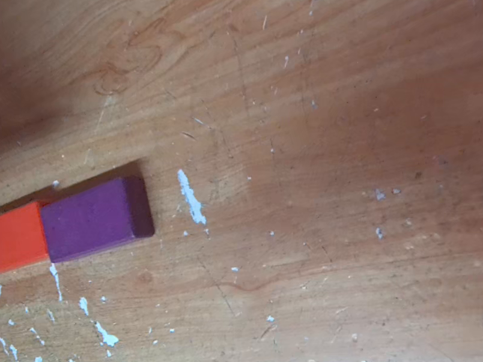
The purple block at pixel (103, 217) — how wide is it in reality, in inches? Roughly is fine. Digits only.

1

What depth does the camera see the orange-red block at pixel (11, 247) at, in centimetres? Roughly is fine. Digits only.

22

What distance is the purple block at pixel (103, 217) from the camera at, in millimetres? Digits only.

199

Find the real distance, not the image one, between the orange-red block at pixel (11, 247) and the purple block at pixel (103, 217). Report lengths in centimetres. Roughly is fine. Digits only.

7

